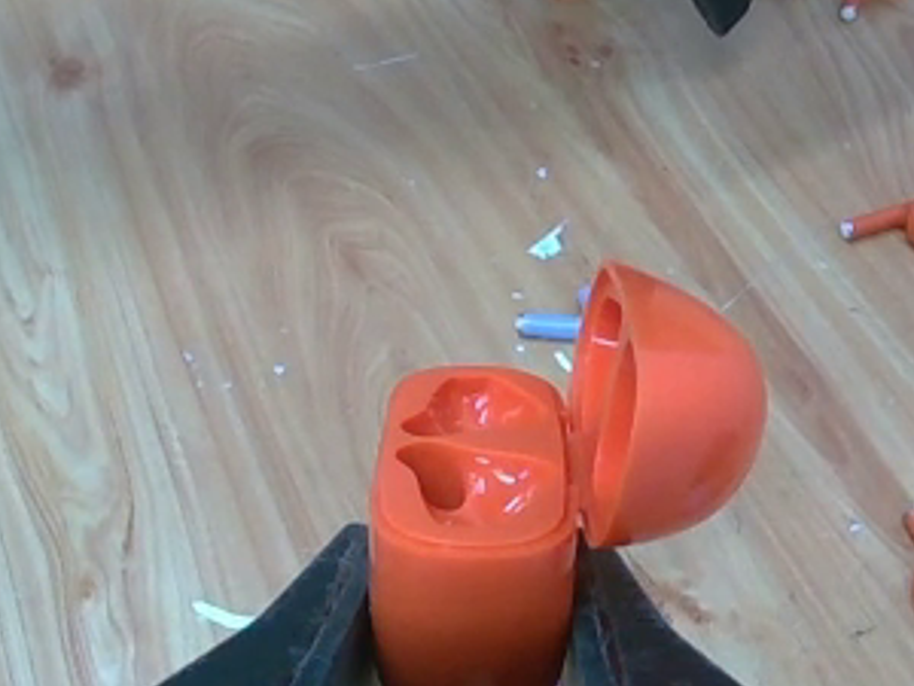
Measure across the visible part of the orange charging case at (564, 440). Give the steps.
True size ~ 4.7 cm
Opposite edges: (376, 648), (694, 298)
Apparent size = sqrt((694 - 376)**2 + (648 - 298)**2) = 473 px
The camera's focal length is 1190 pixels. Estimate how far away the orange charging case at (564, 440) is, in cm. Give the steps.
Distance = focal length * true size / apparent size = 1190 * 4.7 / 473 = 11.8 cm
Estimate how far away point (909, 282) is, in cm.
34.3
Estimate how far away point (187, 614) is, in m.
0.29
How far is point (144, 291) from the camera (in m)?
0.34
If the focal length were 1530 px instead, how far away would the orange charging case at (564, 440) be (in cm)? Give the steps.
Distance = focal length * true size / apparent size = 1530 * 4.7 / 473 = 15.2 cm
